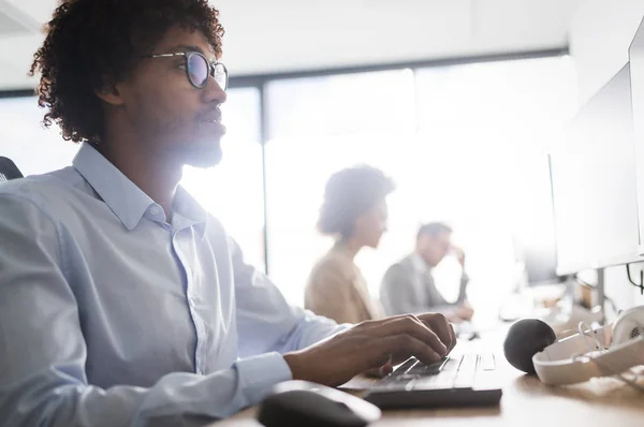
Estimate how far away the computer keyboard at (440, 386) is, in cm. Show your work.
Endpoints: (363, 396), (502, 390)
True size ≈ 16.5 cm
Size in the image = sqrt((502 - 363)^2 + (396 - 390)^2) = 139 px
Focal length ≈ 620 px
Distance from the camera = focal length * true size / size in the image = 620 * 16.5 / 139 = 73.6 cm
